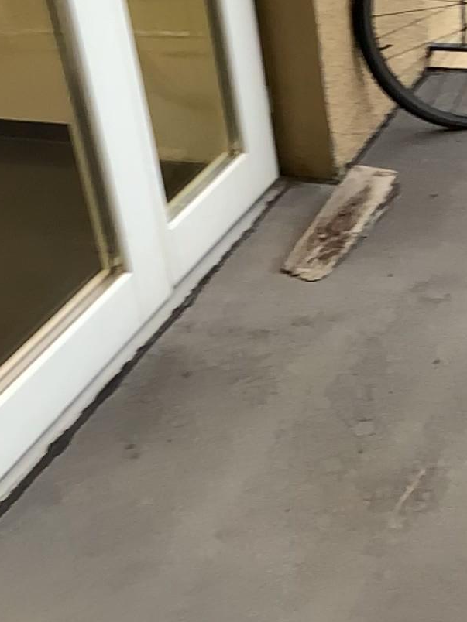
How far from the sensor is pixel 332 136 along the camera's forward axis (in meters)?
2.94

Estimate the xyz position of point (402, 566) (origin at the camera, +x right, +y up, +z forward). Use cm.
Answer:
(26, -39, 189)

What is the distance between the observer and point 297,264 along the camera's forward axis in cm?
266

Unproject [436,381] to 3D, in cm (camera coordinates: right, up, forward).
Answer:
(37, -13, 226)

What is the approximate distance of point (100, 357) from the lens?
236 centimetres

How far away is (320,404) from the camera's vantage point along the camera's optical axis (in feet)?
7.40

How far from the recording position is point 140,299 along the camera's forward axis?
248cm

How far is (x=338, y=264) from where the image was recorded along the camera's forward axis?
8.69ft

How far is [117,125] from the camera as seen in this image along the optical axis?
90.8 inches

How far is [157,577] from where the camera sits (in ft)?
6.39

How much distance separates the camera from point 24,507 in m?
2.13

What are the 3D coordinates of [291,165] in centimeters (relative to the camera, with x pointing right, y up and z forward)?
(14, 35, 293)
